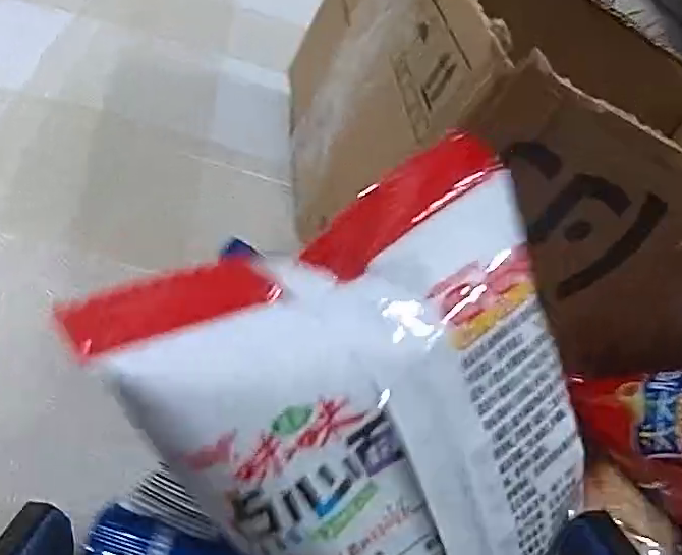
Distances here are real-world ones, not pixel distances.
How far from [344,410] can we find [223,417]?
19 mm

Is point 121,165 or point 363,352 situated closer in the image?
point 363,352

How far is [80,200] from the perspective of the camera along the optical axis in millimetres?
218

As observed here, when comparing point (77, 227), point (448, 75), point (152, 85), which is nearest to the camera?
point (448, 75)

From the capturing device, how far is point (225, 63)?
1.073 ft

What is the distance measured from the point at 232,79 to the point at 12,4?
137mm

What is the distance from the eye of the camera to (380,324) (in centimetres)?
10.3

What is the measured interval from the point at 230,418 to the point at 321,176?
0.152 metres

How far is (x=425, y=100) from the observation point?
0.525 ft

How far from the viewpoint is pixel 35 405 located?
6.21 inches

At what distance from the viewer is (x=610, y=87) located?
317mm

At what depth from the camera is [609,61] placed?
0.992 feet

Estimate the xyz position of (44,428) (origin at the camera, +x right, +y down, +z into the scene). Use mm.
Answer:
(-80, 39, 155)

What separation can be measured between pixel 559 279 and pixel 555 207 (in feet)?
0.096

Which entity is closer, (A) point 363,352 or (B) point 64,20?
(A) point 363,352

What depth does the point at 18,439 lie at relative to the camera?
14.9cm

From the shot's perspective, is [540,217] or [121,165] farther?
[121,165]

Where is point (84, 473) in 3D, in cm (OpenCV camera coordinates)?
(-6.7, 5.0, 15.1)

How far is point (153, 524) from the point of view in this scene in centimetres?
13.5

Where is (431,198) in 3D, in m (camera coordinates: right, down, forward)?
(0.017, -0.015, 0.117)

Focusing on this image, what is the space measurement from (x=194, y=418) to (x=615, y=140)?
0.120 metres

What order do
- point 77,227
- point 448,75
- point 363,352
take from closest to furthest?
point 363,352 < point 448,75 < point 77,227

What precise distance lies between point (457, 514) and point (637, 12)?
244.7 centimetres
